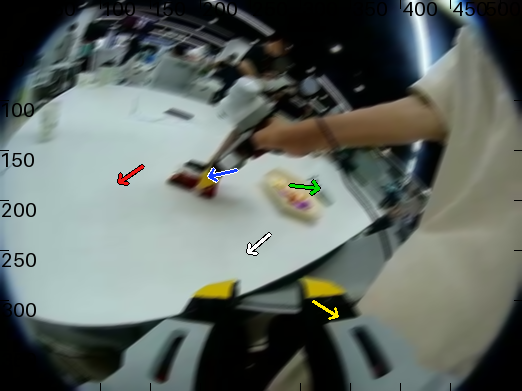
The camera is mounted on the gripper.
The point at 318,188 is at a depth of 65cm.
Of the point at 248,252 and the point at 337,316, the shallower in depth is the point at 337,316.
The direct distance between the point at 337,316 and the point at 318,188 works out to 62cm.
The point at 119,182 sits 22cm from the camera.
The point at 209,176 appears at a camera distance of 30cm.
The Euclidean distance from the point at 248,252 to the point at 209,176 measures 15cm.
